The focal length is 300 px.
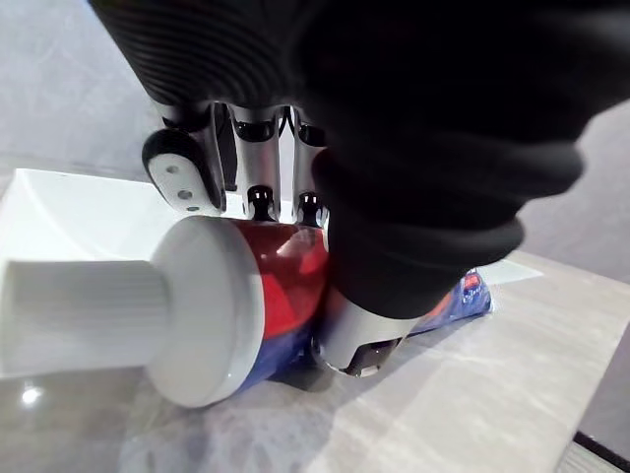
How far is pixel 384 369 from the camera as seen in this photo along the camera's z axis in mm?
108

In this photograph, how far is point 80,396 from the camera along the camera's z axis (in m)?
0.076

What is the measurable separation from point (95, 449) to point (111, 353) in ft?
0.067

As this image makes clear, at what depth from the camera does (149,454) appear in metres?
0.065

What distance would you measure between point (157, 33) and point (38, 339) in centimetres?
6.8

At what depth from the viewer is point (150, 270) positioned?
0.080 meters

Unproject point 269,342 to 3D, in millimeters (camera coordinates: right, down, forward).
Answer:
(-15, 27, 82)

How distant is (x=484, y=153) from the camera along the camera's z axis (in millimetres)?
48

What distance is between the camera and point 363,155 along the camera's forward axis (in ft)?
0.191

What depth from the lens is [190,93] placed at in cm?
7.4

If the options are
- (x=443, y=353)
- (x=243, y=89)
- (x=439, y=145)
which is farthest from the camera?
(x=443, y=353)

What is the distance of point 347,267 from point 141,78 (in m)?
0.071

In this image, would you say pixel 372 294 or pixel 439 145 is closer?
pixel 439 145

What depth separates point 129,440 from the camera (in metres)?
0.068

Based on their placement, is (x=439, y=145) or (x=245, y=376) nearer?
(x=439, y=145)

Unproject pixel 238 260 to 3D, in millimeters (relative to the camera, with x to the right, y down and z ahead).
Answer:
(-21, 4, 75)

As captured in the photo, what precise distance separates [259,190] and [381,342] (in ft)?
0.292
